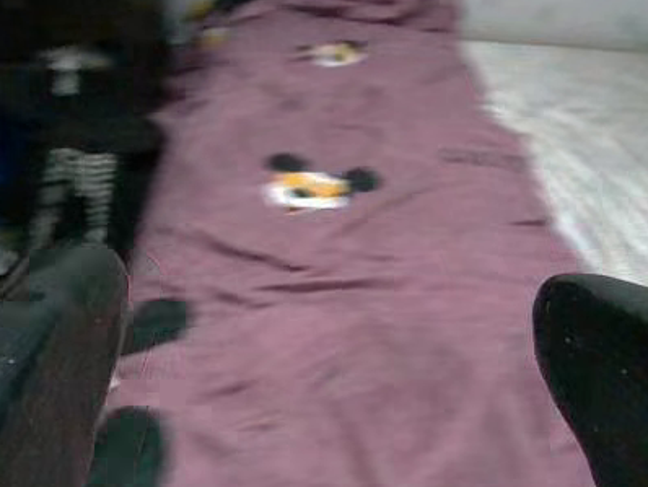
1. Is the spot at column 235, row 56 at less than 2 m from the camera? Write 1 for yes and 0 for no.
1
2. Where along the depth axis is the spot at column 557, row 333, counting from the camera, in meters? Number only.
0.098
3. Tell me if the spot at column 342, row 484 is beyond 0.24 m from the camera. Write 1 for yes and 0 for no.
1
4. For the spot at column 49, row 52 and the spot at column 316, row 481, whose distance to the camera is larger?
spot at column 49, row 52
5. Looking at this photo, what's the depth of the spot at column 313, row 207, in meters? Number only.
0.707
